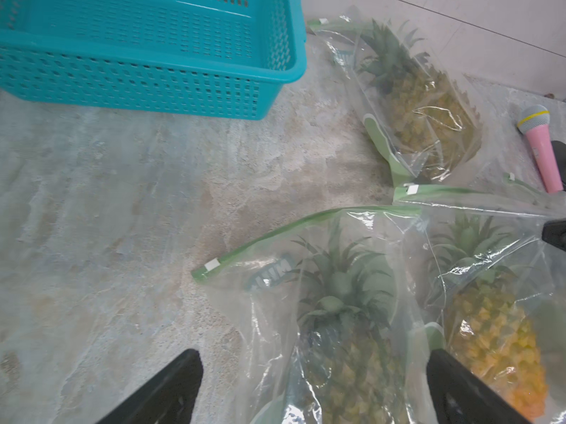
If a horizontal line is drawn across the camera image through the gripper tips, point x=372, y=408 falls below it.
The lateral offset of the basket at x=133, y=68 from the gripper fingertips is 17.3 cm left.
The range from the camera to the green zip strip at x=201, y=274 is 25.6 cm.
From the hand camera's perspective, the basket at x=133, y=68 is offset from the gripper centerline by 10.9 cm up.
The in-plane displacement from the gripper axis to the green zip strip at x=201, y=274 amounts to 12.3 cm left and 7.5 cm down.
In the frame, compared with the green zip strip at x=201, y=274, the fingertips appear lower.
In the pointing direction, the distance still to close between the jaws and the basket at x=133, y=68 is 20.1 cm.
